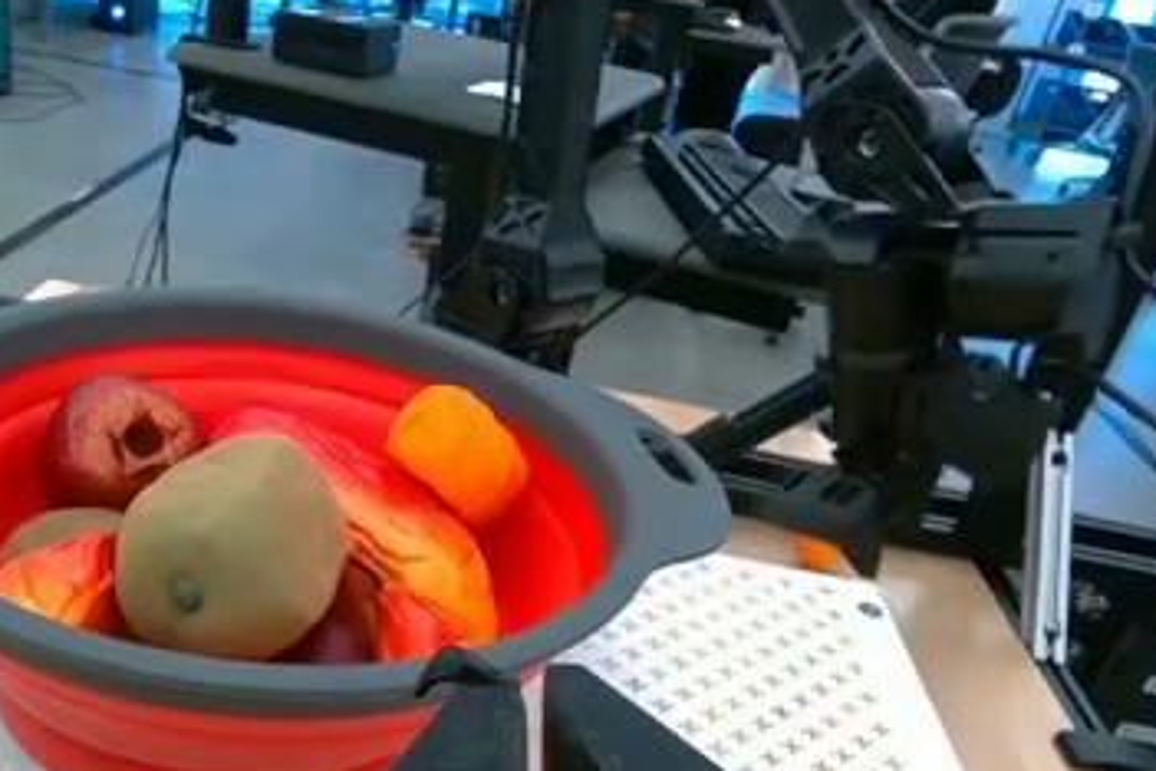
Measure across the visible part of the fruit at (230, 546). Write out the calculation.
Physical size ≈ 5.3 cm
Endpoints: (120, 546), (347, 546)
Apparent size = 347 - 120 = 227 px
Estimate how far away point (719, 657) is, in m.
0.360
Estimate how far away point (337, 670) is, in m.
0.195
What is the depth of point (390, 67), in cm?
118.1
